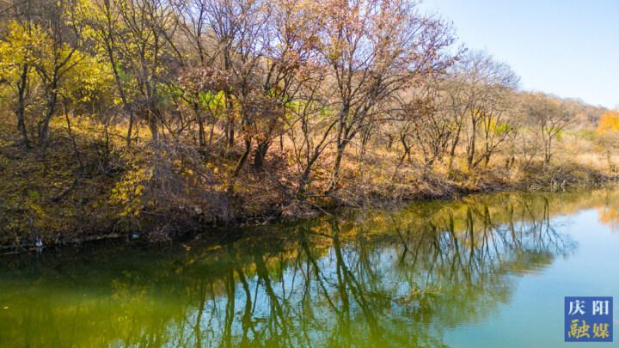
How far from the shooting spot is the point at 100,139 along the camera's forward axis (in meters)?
14.7

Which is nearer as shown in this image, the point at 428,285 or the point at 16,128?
the point at 428,285

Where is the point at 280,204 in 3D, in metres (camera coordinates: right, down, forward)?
(-1.07, 1.12, 16.09)

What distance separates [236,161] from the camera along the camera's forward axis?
17297 millimetres

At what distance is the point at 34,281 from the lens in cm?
938

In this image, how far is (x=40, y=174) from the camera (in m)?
12.7

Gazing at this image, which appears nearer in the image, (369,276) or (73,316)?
(73,316)

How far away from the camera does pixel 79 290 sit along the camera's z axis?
9.07 metres

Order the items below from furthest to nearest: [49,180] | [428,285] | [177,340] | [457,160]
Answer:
[457,160] > [49,180] > [428,285] > [177,340]

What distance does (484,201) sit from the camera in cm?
2230

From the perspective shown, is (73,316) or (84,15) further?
(84,15)

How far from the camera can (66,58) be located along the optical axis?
12797 mm

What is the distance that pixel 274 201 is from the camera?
16.1m

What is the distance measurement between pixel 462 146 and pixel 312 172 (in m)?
13.8

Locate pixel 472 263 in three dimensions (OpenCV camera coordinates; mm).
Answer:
(4316, 2369, 11492)

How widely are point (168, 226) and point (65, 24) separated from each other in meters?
7.00

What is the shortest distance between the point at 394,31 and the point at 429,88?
243 inches

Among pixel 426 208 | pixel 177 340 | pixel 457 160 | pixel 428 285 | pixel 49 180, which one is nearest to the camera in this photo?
pixel 177 340

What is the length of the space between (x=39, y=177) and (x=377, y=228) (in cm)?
1084

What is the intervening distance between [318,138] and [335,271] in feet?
35.9

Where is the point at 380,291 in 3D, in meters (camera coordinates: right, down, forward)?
(1.52, 2.52, 9.27)

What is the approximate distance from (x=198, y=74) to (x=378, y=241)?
761 cm

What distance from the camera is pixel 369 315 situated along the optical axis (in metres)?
7.95
